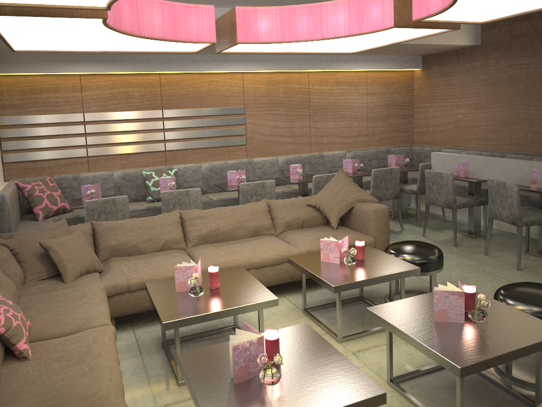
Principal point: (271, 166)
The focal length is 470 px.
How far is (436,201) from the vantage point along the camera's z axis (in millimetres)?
4984

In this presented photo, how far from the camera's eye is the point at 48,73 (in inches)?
205

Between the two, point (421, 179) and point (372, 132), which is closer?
point (421, 179)

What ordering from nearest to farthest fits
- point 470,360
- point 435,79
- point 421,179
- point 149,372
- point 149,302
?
point 470,360
point 149,372
point 149,302
point 421,179
point 435,79

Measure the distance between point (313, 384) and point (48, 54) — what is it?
461 centimetres

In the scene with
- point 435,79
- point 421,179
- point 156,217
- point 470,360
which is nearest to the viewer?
point 470,360

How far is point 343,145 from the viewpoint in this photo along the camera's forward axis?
683cm

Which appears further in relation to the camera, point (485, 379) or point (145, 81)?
point (145, 81)

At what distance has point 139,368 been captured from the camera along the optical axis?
2.76 m

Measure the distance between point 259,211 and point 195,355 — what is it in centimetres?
208

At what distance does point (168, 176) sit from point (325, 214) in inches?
89.0

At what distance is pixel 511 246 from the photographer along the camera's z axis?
15.6 ft

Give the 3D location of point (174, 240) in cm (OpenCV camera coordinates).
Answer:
(-77, 59, 375)

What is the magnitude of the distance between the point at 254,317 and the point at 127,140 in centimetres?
309

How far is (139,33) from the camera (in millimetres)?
2503

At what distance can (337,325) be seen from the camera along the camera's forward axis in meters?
2.95

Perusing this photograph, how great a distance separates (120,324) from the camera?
3357mm

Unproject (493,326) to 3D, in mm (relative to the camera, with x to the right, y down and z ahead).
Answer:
(1059, 758, 2227)

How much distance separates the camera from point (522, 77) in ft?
18.0

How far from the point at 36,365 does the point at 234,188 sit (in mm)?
3100

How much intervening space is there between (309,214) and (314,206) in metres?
0.08

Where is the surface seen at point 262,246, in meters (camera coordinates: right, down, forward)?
(-0.07, 0.64, 3.73)

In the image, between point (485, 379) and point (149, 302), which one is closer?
point (485, 379)
